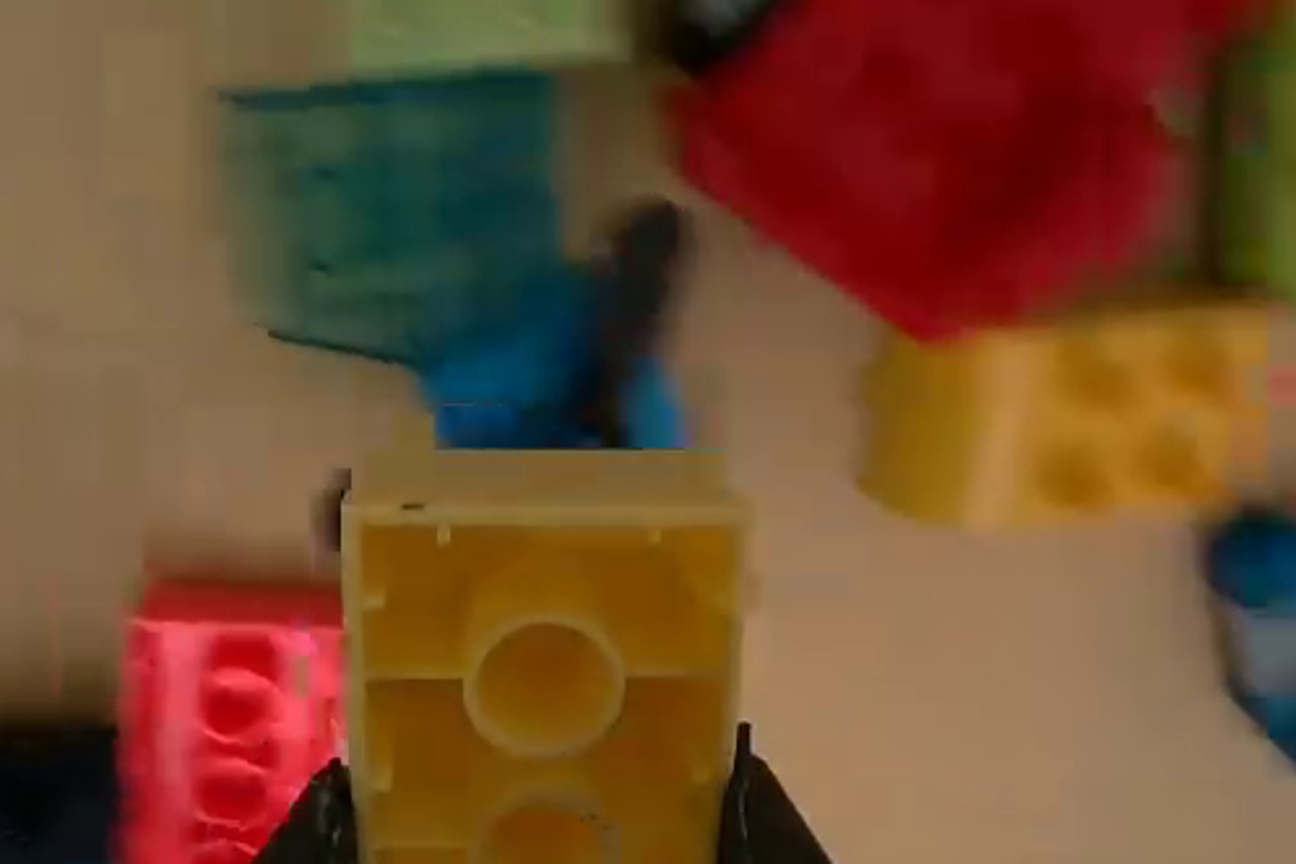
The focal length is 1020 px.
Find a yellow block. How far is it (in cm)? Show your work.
Location: (542, 735)
Edge pixels: (347, 739), (735, 739)
Apparent size = 735 - 347 = 388 px
Real size ~ 3.2 cm
Depth = focal length * real size / apparent size = 1020 * 3.2 / 388 = 8.4 cm
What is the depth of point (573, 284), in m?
0.136
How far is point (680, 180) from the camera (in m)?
0.147
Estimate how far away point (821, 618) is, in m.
0.176
